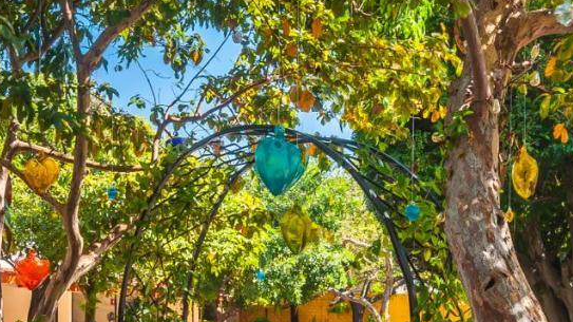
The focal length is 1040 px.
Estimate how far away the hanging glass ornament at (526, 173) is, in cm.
451.6
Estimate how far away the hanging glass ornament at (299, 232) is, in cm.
523.0
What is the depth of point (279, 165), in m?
4.645
